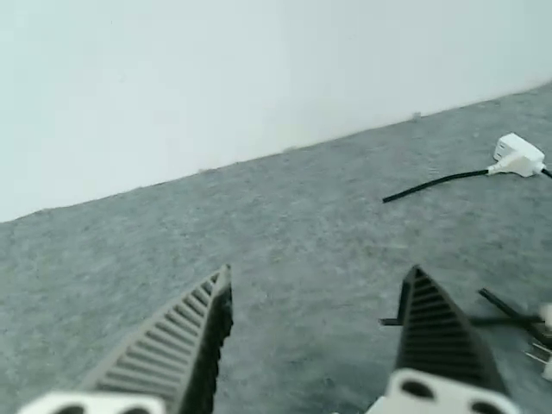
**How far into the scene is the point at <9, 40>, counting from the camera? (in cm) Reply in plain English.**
The camera sees the point at <9, 40> at a depth of 33.4 centimeters.

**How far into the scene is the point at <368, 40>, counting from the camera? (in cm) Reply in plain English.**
The camera sees the point at <368, 40> at a depth of 45.7 centimeters.

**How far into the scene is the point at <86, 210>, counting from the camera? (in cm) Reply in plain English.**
The camera sees the point at <86, 210> at a depth of 41.3 centimeters.

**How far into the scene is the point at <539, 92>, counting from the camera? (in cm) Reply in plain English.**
The camera sees the point at <539, 92> at a depth of 56.6 centimeters.

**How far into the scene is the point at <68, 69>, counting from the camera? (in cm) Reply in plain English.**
The camera sees the point at <68, 69> at a depth of 36.3 centimeters.

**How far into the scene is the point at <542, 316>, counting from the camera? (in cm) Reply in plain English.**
The camera sees the point at <542, 316> at a depth of 29.0 centimeters.

